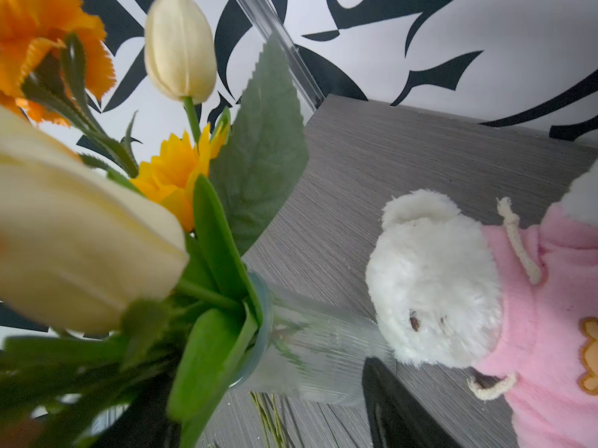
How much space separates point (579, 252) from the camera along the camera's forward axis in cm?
15.5

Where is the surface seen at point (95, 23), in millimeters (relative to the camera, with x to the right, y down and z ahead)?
(-104, -95, 122)

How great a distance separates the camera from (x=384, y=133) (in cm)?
40.3

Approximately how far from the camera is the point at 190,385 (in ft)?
0.217

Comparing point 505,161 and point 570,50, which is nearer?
point 570,50

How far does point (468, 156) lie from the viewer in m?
0.313

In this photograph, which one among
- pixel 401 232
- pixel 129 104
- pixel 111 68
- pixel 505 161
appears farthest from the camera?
pixel 129 104

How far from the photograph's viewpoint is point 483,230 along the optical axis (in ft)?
0.645

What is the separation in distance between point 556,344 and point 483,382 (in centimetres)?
8.9

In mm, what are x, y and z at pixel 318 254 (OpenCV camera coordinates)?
(28, 42, 377)

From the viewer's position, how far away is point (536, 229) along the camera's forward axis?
18.5cm

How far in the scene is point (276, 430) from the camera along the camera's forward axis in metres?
0.303

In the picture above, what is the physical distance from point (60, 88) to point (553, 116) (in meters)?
0.406

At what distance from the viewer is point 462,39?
0.271 metres

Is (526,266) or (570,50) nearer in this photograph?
(526,266)

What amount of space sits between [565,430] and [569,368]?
3.8cm

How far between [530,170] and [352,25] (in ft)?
0.897
